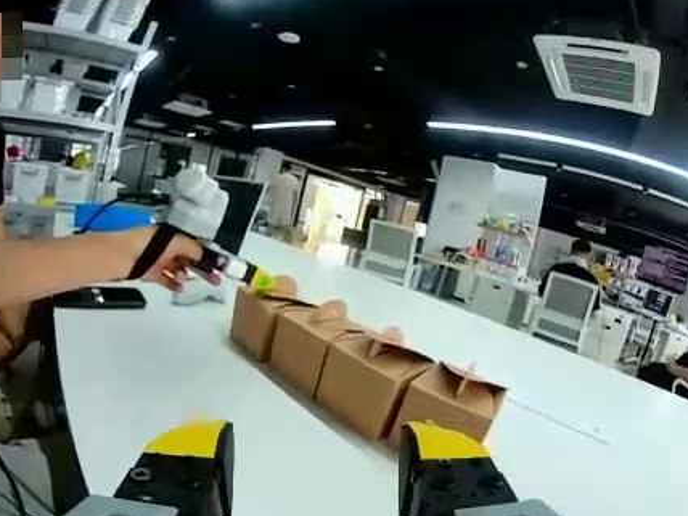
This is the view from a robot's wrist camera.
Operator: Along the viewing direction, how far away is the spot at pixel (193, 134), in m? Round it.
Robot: 5.2 m
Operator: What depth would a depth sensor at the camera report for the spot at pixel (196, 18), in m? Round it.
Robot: 2.6 m
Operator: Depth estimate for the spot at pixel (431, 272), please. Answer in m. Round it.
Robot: 4.6 m
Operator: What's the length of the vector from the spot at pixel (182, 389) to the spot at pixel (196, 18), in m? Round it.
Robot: 3.8 m
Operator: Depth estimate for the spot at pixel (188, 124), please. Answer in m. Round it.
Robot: 5.0 m
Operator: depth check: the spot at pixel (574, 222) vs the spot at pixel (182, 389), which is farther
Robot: the spot at pixel (574, 222)
